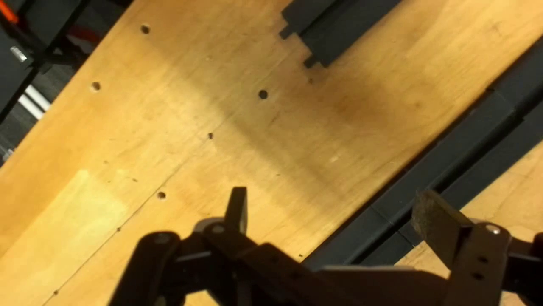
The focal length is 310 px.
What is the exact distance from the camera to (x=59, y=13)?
39.5 centimetres

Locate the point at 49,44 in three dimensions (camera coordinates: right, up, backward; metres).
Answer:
(-0.292, 0.144, -0.407)

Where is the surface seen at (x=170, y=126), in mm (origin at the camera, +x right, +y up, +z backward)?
(-107, 30, -327)

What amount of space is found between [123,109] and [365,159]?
25.8 cm

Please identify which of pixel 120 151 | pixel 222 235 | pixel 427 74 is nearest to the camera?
pixel 222 235

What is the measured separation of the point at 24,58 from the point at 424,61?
1.456 ft

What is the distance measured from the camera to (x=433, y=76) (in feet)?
0.962

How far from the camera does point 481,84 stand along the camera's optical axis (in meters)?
0.291

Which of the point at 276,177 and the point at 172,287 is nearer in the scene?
the point at 172,287

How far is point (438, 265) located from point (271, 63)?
276 millimetres

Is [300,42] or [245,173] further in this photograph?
[245,173]

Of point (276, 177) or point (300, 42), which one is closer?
point (300, 42)

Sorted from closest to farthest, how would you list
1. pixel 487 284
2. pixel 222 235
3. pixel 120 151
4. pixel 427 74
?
pixel 487 284, pixel 222 235, pixel 427 74, pixel 120 151

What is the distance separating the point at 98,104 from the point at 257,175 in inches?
7.25

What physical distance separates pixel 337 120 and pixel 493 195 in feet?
0.569

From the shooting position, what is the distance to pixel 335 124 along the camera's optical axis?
0.311 metres

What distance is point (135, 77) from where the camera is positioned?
319 millimetres

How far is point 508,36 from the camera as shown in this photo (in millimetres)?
280

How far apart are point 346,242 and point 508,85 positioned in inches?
8.29

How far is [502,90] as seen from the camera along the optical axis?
0.282 metres

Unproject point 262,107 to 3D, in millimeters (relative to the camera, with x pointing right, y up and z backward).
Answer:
(-10, 47, -314)

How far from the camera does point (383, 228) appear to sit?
321 millimetres

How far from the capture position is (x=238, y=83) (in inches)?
12.25
